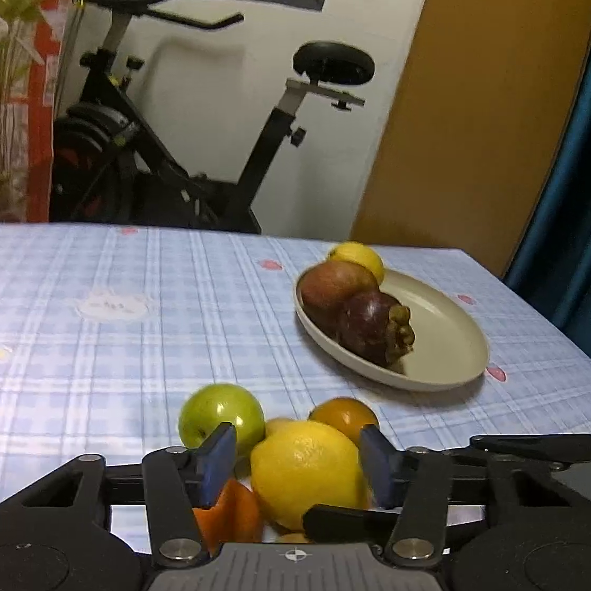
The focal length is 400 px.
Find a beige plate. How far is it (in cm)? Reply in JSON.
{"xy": [449, 354], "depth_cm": 35.3}
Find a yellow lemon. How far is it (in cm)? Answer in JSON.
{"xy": [305, 464], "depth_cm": 16.7}
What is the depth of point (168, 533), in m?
0.064
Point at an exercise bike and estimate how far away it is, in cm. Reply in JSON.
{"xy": [102, 134], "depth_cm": 89.4}
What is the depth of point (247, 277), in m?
0.392
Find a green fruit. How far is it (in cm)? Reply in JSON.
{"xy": [214, 404], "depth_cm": 19.4}
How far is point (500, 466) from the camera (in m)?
0.088
